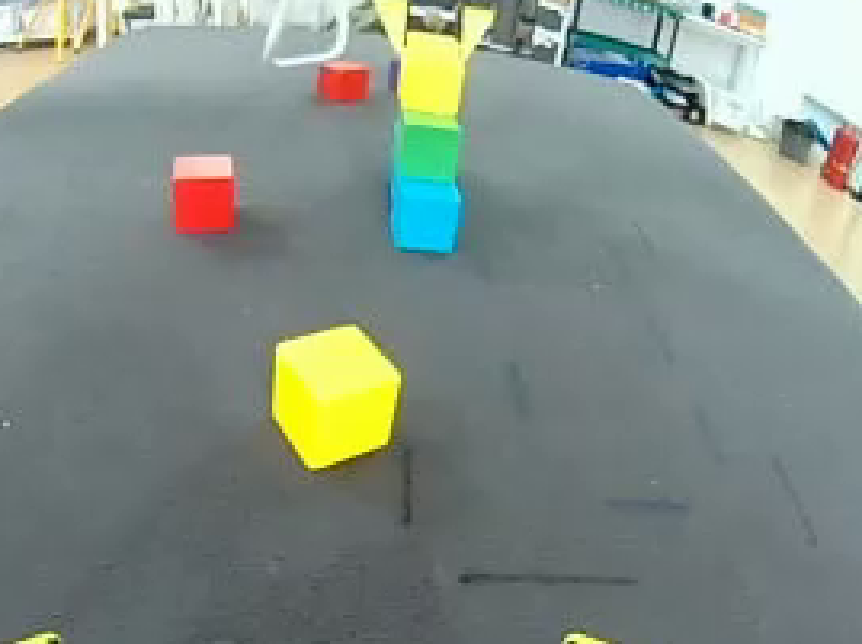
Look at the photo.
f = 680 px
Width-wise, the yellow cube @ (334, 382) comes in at 1.7 inches.
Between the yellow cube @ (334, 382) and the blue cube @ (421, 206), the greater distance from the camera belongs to the blue cube.
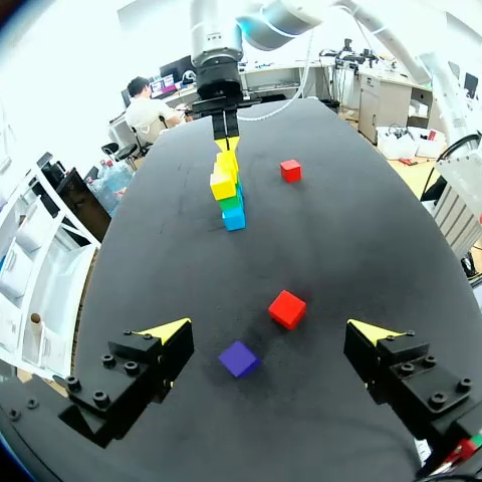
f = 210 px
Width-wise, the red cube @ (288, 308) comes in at 1.4 inches.
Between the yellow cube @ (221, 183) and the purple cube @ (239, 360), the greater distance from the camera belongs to the yellow cube.
